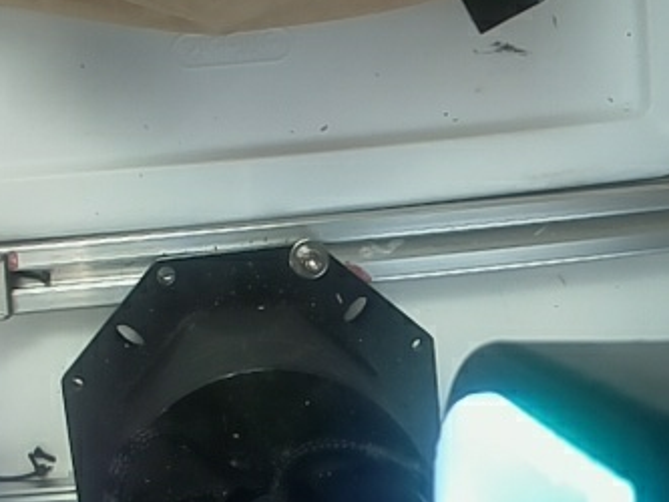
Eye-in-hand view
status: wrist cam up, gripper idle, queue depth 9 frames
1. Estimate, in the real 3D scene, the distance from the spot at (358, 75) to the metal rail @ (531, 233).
3.9 inches.
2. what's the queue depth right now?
9 frames
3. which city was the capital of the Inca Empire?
Cusco
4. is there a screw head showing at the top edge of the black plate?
yes, there is
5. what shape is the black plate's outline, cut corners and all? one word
octagonal
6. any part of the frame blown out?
yes, the bottom right
